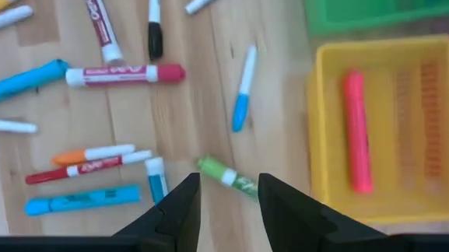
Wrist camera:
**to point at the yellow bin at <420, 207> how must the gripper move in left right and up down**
18.6 centimeters right / 8.4 centimeters down

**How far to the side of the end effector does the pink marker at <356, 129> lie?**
13.9 centimeters right

